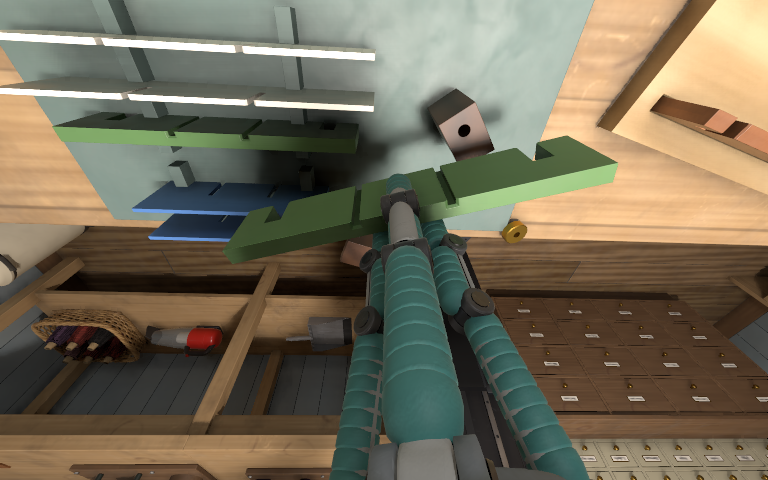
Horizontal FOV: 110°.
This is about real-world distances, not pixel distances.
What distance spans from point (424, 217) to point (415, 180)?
3.6 centimetres

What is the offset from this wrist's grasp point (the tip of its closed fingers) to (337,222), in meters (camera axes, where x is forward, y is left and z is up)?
(-0.005, 0.043, -0.004)

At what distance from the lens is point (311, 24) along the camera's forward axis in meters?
0.218

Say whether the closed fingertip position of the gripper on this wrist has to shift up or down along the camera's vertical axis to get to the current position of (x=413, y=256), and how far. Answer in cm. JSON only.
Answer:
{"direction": "down", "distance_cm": 2.0}

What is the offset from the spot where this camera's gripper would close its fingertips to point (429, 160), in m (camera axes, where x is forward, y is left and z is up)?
(0.113, -0.035, 0.070)

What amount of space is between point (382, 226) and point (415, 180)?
4.5 cm

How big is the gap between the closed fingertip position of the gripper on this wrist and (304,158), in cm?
16.3

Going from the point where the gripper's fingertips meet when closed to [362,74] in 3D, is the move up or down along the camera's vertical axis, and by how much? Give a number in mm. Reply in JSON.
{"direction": "up", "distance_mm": 132}

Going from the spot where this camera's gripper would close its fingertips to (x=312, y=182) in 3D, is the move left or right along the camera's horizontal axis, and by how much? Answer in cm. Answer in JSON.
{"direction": "left", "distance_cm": 9.0}

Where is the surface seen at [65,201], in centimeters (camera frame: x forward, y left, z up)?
(32.0, 37.5, 4.5)

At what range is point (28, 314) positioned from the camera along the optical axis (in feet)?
4.349

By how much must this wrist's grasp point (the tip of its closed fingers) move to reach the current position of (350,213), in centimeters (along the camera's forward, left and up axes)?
(-0.1, 3.5, 0.3)

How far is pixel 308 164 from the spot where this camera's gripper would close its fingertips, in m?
0.161

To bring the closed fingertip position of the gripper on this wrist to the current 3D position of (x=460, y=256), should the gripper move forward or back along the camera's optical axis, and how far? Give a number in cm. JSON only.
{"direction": "back", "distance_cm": 2.7}

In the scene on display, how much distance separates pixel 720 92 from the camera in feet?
0.781

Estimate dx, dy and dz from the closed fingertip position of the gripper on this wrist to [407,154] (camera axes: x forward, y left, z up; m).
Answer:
(0.109, -0.011, 0.075)

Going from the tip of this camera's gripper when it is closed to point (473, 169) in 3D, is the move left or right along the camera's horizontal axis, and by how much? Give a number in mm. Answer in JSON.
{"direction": "right", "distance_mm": 46}

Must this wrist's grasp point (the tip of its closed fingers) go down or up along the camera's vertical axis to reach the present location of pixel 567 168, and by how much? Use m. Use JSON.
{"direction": "up", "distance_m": 0.026}

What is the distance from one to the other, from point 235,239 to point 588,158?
0.226 meters

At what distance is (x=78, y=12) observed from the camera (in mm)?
212
